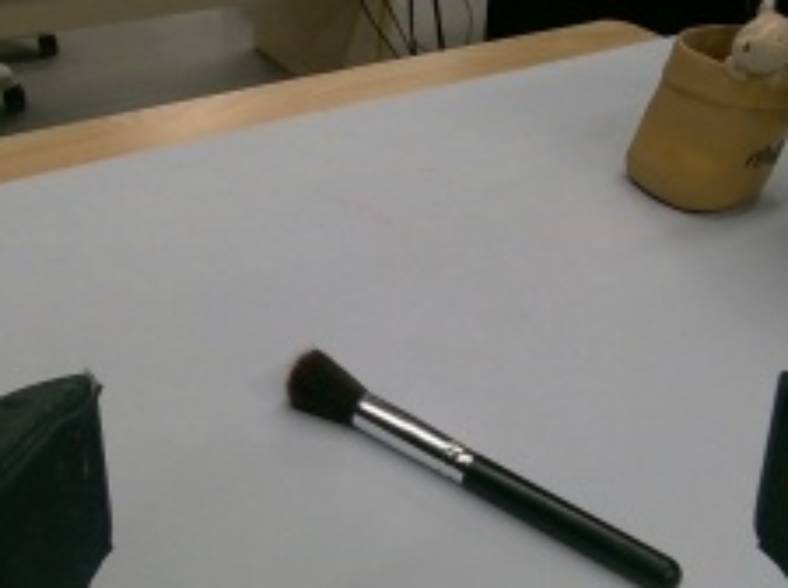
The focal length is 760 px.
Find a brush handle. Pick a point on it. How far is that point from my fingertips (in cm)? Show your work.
Where the fingertips would meet: pixel (419, 414), depth ≈ 11.4 cm
Brush handle: pixel (492, 481), depth ≈ 25.6 cm
Forward = object depth - fingertip depth = 25.6 - 11.4 = 14.2 cm
Right of the fingertips ≈ 3.6 cm
Down from the fingertips ≈ 3.2 cm
Total distance = sqrt(forward^2 + right^2 + down^2) = sqrt(14.2^2 + 3.6^2 + 3.2^2) = 15.0 cm
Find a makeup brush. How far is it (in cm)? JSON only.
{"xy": [323, 390], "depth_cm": 27.9}
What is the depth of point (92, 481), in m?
0.090
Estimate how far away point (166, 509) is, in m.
0.251
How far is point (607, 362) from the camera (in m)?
0.319
